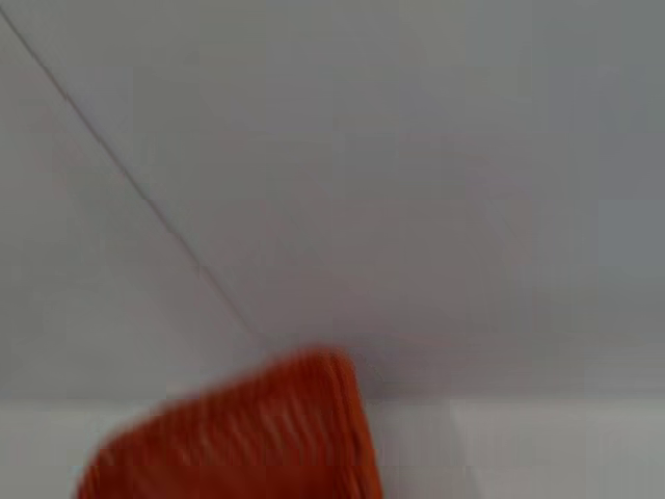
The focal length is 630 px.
The depth at the orange basket @ (250,438) is 47.5 cm.
The orange basket @ (250,438) and pixel (476,353) are 18.2 cm apart.
The camera's distance to pixel (256,381) comes out to 46.2 cm.
